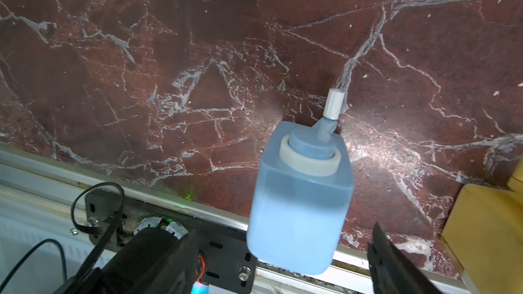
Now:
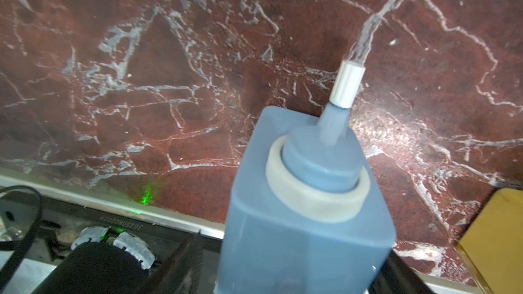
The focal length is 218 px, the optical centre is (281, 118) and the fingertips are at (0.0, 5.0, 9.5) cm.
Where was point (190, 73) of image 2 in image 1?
[230, 100]
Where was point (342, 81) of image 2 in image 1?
[330, 101]
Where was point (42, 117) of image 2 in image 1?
[127, 132]
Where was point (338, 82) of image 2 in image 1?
[327, 102]
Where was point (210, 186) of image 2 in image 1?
[239, 184]
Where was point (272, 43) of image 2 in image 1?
[284, 79]
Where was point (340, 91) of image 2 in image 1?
[329, 108]
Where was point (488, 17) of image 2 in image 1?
[427, 58]
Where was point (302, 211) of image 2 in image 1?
[301, 170]
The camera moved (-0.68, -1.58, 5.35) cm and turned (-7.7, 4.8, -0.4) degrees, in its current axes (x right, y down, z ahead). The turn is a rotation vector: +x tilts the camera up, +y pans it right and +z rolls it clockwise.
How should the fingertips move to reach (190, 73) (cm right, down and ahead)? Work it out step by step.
In image 1: (230, 100)
Lens distortion: small
With the camera's turn undone = (230, 100) rotated by (7.7, -4.8, 0.4) degrees = (209, 69)
Shift in x = 209 - 190 = 19 px
Pixels from centre = 209 - 281 = -72 px
Depth = (focal length · move right - pixels from centre · move ahead) / shift = (218 · (-0.68) - (-72) · 5.35) / 19 = (-148.24 - (-385.2)) / 19 = 236.96 / 19 = 12.5 cm
Right of the camera ≈ -5.2 cm
Down from the camera ≈ -2.4 cm
From the fingertips = (right, down, depth) - fingertips = (-5.2, -2.4, 12.5) - (0.0, 5.0, 9.5) = (-5.2, -7.4, 3.0) cm
Would closing now pinch that exact spot? no
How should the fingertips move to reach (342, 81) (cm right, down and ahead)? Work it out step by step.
In image 1: (330, 101)
Lens distortion: small
With the camera's turn undone = (330, 101) rotated by (7.7, -4.8, 0.4) degrees = (312, 72)
Shift in x = 312 - 342 = -30 px
Pixels from centre = 312 - 281 = 31 px
Depth = (focal length · move right - pixels from centre · move ahead) / shift = (218 · (-0.68) - 31 · 5.35) / (-30) = (-148.24 - 165.85) / (-30) = -314.09 / (-30) = 10.5 cm
Right of the camera = (x - centre x) · depth / focal length = (342 - 281) · 10.5 / 218 = 2.9 cm
Down from the camera = (y - centre y) · depth / focal length = (81 - 118) · 10.5 / 218 = -1.8 cm
From the fingertips = (right, down, depth) - fingertips = (2.9, -1.8, 10.5) - (0.0, 5.0, 9.5) = (2.9, -6.8, 1.0) cm
Would closing now pinch that exact spot? no
